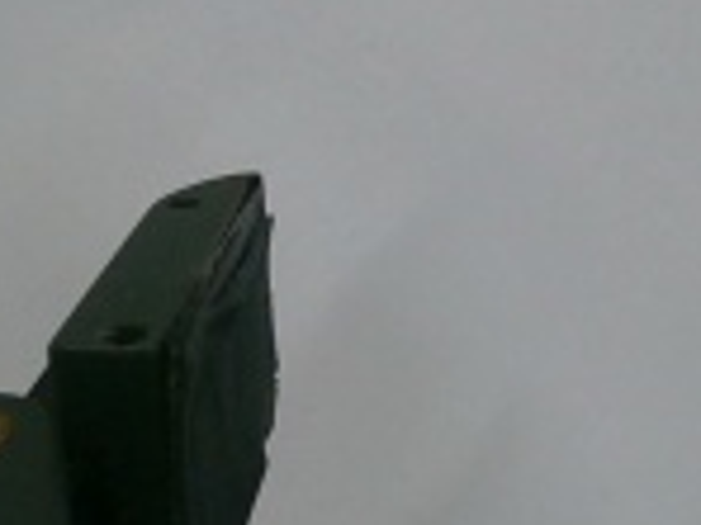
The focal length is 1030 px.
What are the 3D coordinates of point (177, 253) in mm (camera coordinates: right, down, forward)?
(-15, -1, 92)

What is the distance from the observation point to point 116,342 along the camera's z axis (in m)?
0.080

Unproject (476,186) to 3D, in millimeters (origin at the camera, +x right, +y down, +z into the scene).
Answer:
(26, -16, 211)

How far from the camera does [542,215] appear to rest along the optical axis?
0.683 ft

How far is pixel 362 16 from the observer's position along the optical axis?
0.232 metres

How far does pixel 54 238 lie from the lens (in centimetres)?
19.7

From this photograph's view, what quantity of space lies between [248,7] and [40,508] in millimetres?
178

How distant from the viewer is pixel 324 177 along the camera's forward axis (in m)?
0.209

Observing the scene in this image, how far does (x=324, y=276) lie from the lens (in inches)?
7.76

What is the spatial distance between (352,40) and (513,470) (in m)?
0.103

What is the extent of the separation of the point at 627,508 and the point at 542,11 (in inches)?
4.69

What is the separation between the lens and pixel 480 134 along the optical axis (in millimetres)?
218

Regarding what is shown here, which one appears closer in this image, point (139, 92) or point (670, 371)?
point (670, 371)

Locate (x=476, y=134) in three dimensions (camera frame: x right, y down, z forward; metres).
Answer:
(0.027, -0.027, 0.218)

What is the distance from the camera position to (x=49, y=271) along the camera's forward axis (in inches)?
7.61

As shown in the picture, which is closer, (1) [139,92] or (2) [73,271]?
(2) [73,271]

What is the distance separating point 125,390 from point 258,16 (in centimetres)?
16.5

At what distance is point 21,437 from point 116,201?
13.1 cm

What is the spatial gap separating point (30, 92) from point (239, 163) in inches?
1.76

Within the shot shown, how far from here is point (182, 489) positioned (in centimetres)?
7.9
